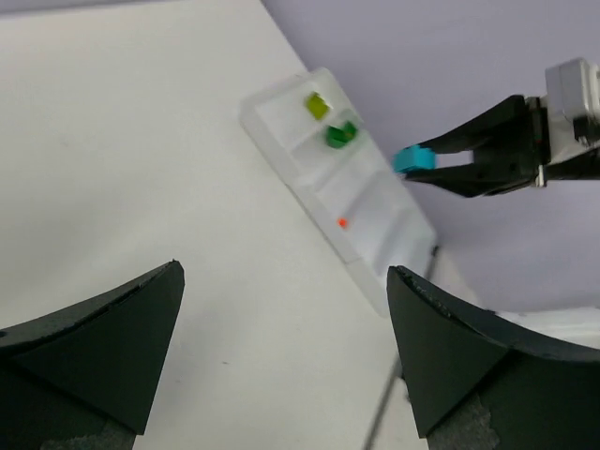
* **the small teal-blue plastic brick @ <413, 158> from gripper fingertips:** 27.6 cm
